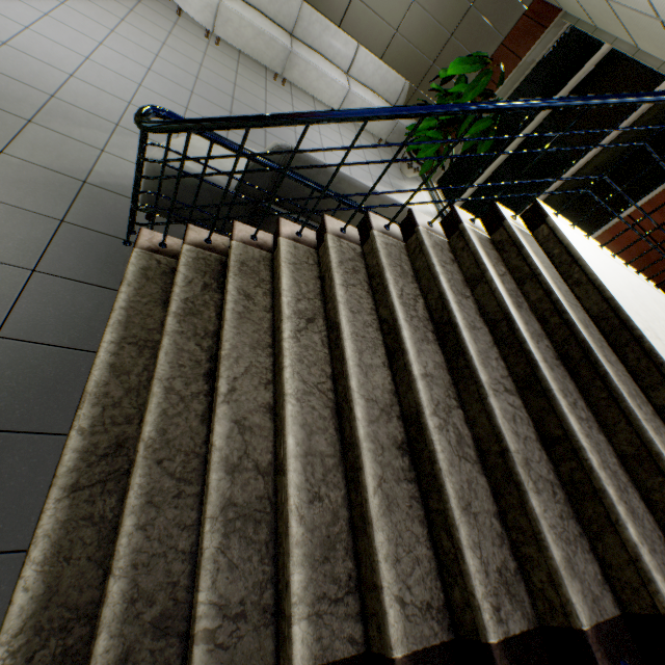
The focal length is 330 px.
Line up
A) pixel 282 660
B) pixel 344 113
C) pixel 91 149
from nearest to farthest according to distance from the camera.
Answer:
pixel 282 660 < pixel 344 113 < pixel 91 149

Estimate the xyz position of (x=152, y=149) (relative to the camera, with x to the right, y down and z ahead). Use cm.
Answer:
(-178, -181, 329)

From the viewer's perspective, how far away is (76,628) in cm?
126

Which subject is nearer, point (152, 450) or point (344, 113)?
point (152, 450)

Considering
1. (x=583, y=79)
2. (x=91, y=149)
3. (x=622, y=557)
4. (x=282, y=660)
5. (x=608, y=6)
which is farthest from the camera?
(x=583, y=79)

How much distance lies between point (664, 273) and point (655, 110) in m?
2.34

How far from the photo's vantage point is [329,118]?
1873 mm

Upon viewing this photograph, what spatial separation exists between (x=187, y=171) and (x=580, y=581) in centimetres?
314

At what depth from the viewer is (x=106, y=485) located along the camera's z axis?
154 centimetres

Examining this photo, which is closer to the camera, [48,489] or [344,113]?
[48,489]

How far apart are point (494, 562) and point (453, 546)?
16 centimetres

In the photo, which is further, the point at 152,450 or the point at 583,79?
the point at 583,79

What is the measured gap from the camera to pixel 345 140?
248 inches

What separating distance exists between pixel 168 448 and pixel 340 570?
949mm

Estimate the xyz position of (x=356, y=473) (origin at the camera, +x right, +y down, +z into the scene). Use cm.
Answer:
(11, 65, 155)

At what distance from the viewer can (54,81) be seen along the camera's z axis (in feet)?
10.2

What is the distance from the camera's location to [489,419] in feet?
5.36

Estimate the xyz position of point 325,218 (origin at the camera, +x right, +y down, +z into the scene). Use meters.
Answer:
(-0.05, -0.86, 2.52)

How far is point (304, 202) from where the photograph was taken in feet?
8.99

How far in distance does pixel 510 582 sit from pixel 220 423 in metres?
1.40

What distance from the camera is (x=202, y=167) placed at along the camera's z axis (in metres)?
2.49

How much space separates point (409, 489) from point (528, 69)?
8.01m

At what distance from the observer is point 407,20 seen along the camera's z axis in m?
6.26
